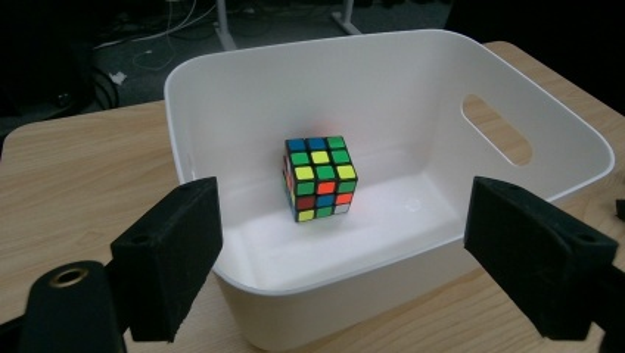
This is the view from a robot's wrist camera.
the spot at (x=496, y=74) depth: 26.7 cm.
farthest of the spot at (x=341, y=124) and the spot at (x=577, y=163): The spot at (x=341, y=124).
the spot at (x=154, y=324) depth estimate: 6.7 cm.
camera depth of the spot at (x=211, y=302): 26.1 cm.
closest between the spot at (x=383, y=121) and the spot at (x=255, y=277): The spot at (x=255, y=277).
3D dist the spot at (x=577, y=163) to the spot at (x=496, y=74): 9.5 cm.
Distance (the spot at (x=255, y=277), the spot at (x=154, y=324)): 21.5 cm.
